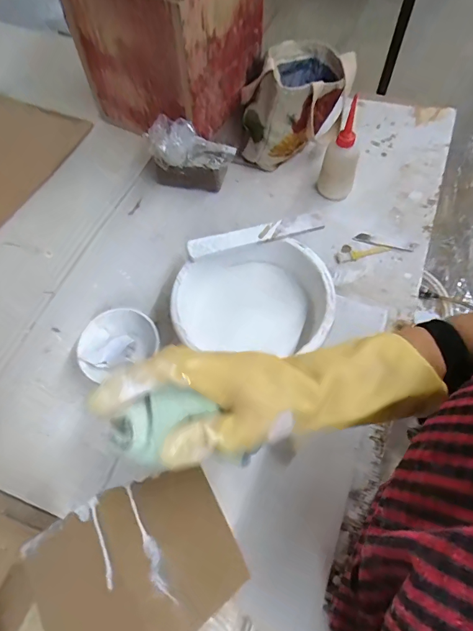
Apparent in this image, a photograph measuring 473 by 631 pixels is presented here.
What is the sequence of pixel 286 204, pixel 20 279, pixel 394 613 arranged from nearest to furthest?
pixel 394 613
pixel 20 279
pixel 286 204

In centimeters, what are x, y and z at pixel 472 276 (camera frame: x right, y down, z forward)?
(80.9, -13.3, 138.2)

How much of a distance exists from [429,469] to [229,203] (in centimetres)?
59.8

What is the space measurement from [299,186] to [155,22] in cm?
34.5

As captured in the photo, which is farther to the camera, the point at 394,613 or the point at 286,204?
the point at 286,204

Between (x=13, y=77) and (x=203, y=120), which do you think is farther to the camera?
(x=13, y=77)

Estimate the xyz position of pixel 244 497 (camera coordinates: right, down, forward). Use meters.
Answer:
(0.011, 0.234, 0.518)

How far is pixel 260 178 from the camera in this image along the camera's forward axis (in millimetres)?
767

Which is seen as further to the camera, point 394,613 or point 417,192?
point 417,192

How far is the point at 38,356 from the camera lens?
0.622 meters

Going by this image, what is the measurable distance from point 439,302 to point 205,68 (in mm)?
798

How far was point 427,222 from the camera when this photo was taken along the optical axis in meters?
0.689

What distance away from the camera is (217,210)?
2.432 ft

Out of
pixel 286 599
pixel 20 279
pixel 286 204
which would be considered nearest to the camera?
pixel 286 599

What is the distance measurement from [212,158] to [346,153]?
0.230 m

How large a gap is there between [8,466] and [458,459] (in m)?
0.565

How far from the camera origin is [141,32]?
624 mm

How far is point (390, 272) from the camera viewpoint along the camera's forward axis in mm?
664

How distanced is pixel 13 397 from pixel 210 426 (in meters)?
0.447

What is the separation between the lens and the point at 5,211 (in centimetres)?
133.9

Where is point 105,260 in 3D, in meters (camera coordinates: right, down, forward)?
(-0.226, -0.095, 0.698)

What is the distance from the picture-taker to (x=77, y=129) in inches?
33.05

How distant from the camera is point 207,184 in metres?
0.730
